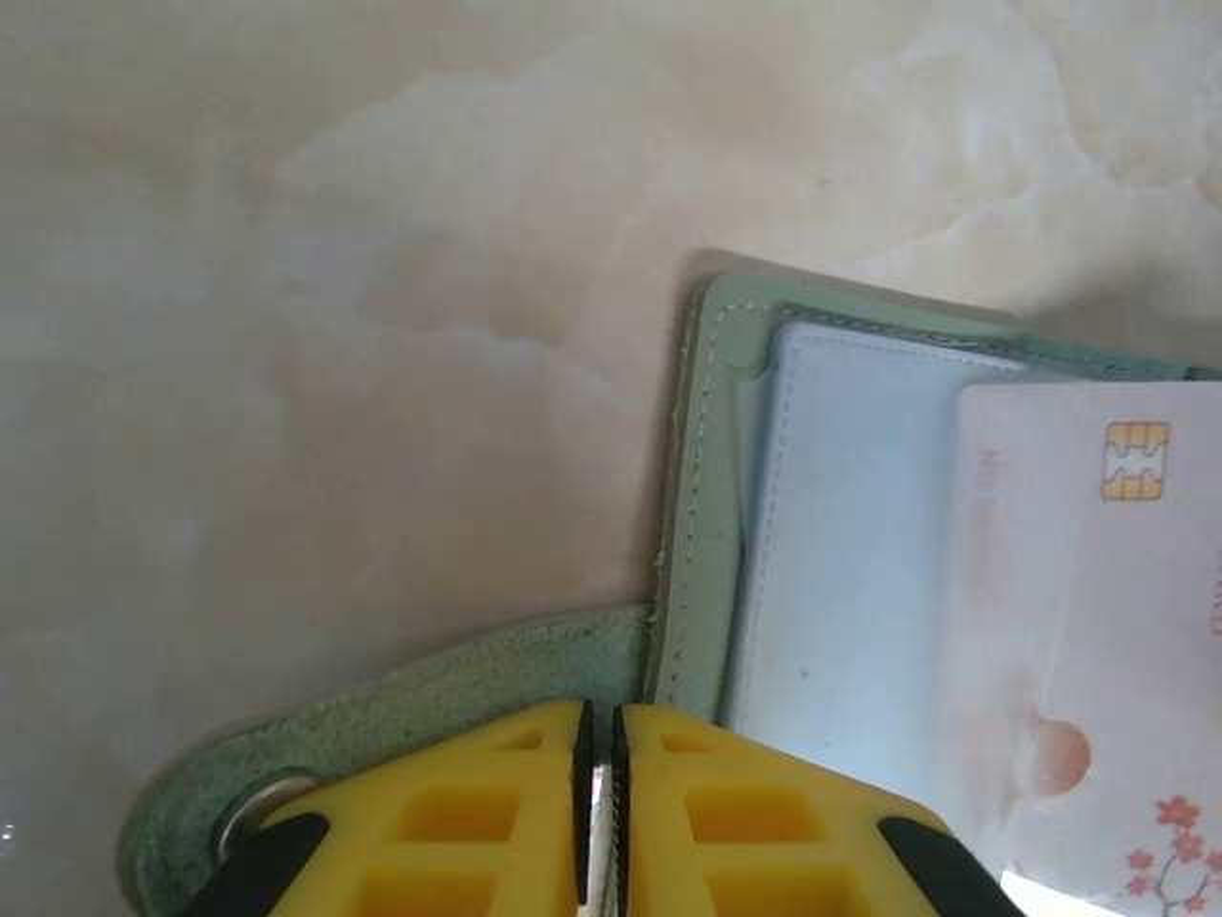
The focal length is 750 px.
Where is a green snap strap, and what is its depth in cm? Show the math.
Pixel: (421, 707)
Endpoints: (115, 863), (646, 614)
Size in pixels = √((646 − 115)² + (863 − 614)²) = 586 px
Real size ≈ 6.2 cm
Depth = focal length × real size / size in pixels = 750 × 6.2 / 586 = 7.9 cm
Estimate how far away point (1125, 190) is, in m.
0.121
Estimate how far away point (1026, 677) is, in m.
0.109
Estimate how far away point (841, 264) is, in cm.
10.0
